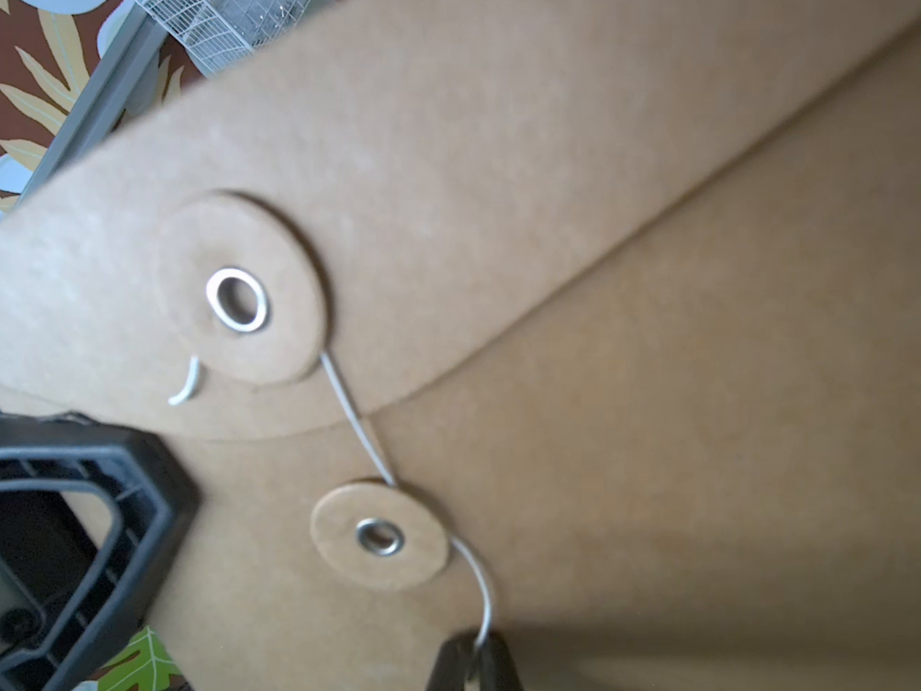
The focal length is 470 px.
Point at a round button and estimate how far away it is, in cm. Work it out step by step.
Pixel: (379, 536)
Edges: (312, 514), (447, 559)
Size in the image = sqrt((447 - 312)^2 + (559 - 514)^2) = 142 px
Actual size ≈ 2.3 cm
Distance from the camera = focal length * actual size / size in the image = 470 * 2.3 / 142 = 7.6 cm
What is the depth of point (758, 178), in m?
0.047
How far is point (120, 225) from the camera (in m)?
0.064
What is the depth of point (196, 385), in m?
0.073
